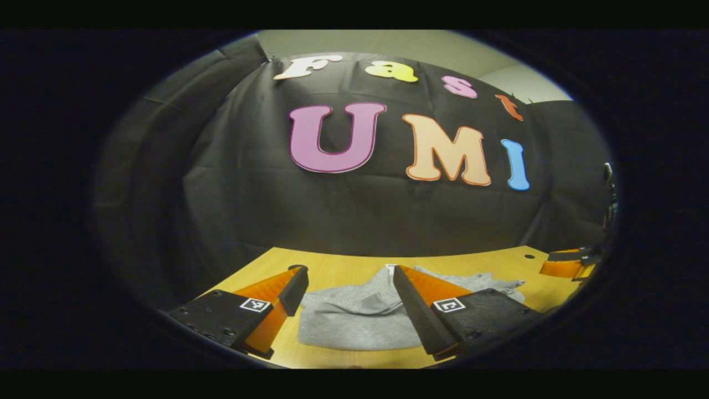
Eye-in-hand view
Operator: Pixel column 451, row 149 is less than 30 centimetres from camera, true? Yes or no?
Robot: No
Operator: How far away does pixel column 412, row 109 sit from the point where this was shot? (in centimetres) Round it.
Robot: 49
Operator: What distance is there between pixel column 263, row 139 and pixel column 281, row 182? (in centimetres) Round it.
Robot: 18
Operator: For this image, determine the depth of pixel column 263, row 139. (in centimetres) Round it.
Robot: 48
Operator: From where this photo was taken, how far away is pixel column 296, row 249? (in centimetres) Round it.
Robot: 54
